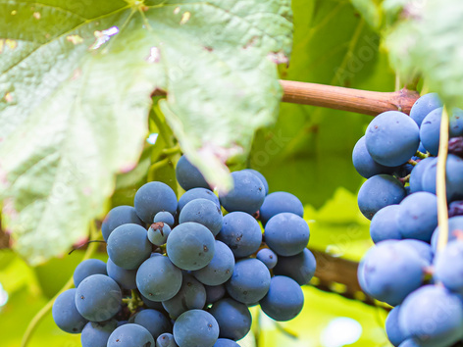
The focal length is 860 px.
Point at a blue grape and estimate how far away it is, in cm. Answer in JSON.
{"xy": [390, 272], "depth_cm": 24.4}
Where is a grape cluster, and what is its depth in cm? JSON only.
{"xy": [180, 342], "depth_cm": 29.0}
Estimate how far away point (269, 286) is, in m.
0.30
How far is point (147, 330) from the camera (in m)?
0.29
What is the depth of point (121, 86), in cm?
28.1
